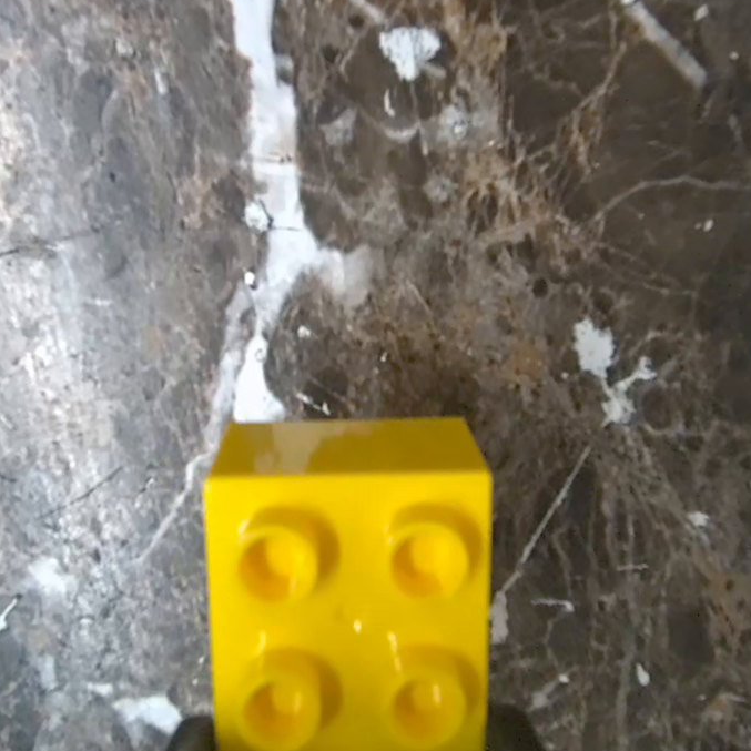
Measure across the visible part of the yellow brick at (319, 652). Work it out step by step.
Real size ≈ 3.1 cm
Edges: (212, 655), (487, 649)
Apparent size = √((487 - 212)² + (655 - 649)²) = 275 px
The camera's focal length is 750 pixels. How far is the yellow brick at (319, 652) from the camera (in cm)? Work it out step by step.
Distance from the camera = focal length · real size / apparent size = 750 · 3.1 / 275 = 8.5 cm
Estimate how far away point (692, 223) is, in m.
0.14
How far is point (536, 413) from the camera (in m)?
0.15
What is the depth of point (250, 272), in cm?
14.1
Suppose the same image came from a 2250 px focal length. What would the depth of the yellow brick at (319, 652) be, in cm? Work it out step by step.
Distance from the camera = focal length · real size / apparent size = 2250 · 3.1 / 275 = 25.4 cm
